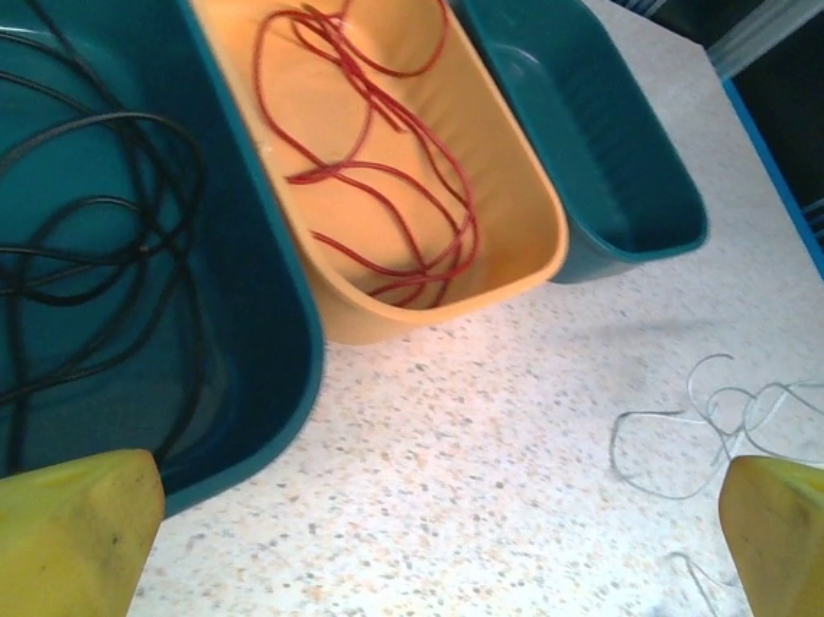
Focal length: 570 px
The orange bin at (531, 207): still ahead of the fingertips after they advance 60 centimetres in the direction they face? (Y/N)

N

Compared with the jaws, is the orange bin at (531, 207) on the left or the right?

right

